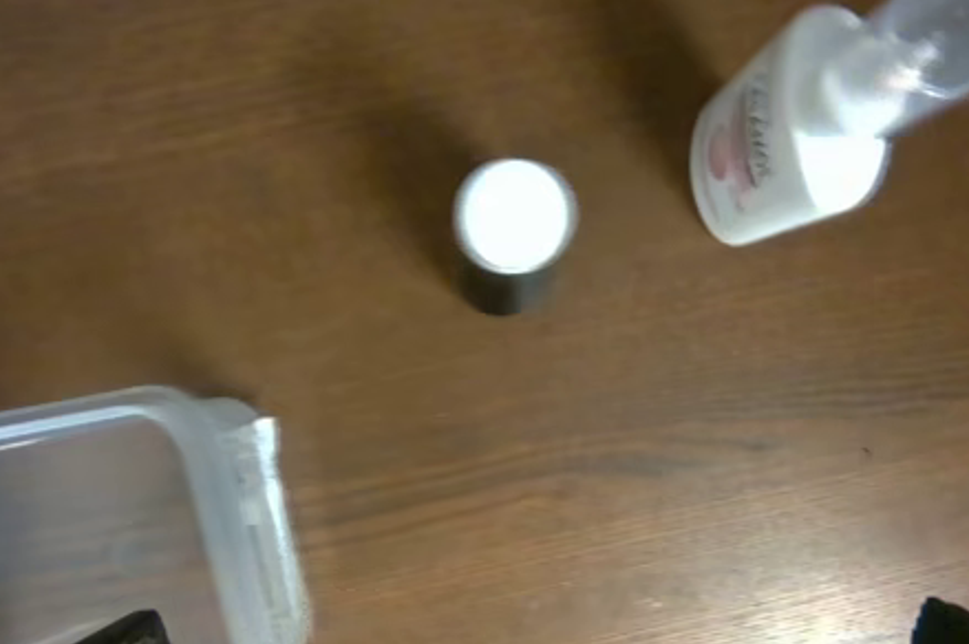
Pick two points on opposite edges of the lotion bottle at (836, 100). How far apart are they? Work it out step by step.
Real size ≈ 5.2 cm
Edges: (775, 37), (888, 155)
Size in the image = √((888 - 775)² + (155 - 37)²) = 163 px
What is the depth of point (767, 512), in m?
0.326
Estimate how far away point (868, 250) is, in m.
0.320
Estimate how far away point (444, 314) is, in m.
0.308
